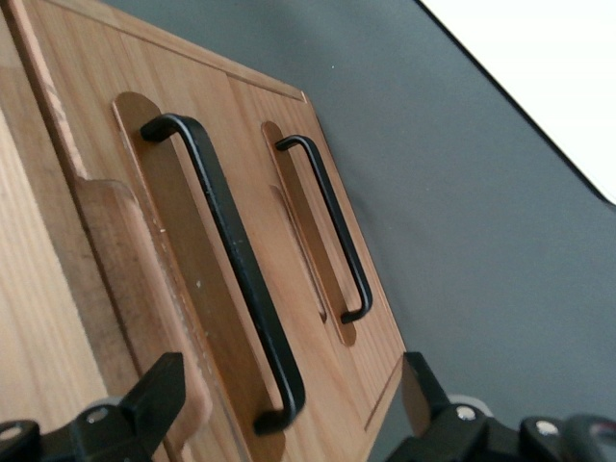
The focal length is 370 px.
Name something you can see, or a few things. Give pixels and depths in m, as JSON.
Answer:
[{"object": "thin black metal bar handle", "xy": [235, 269], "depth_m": 0.186}]

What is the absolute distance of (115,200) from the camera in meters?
0.180

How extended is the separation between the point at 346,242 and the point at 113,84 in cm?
19.6

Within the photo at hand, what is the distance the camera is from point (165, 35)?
255mm

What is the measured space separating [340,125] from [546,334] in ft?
1.039

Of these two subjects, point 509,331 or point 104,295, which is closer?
point 104,295

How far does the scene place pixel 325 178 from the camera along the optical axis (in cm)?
31.1

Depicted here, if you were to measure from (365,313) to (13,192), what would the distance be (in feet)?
0.821

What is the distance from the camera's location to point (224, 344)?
194 millimetres

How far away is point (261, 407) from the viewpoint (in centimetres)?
19.9

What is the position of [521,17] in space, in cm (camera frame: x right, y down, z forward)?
(19.5, -19.9, 34.2)

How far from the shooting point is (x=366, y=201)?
43.8cm

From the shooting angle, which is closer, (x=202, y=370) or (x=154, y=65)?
(x=202, y=370)

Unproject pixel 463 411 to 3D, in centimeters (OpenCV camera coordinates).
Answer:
(4.0, 4.7, 9.7)

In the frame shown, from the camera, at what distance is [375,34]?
1.312 feet

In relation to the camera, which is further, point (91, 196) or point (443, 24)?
point (443, 24)

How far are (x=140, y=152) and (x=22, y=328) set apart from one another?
96mm

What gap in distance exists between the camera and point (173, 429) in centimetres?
15.9
